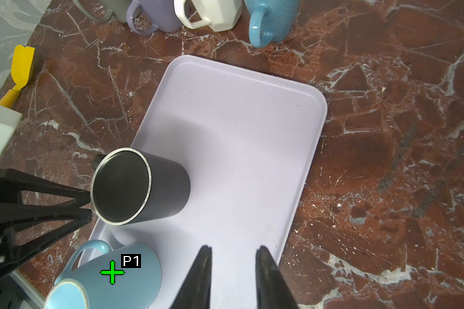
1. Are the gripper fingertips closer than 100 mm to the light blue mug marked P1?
Nope.
